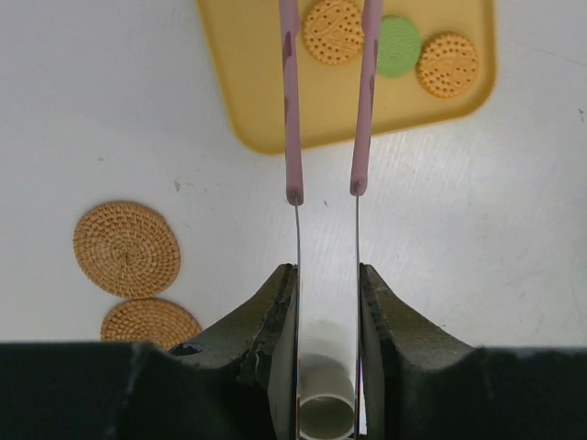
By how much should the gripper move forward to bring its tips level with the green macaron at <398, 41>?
about 229 mm
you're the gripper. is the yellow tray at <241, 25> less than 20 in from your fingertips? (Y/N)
Y
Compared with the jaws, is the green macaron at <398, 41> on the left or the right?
right
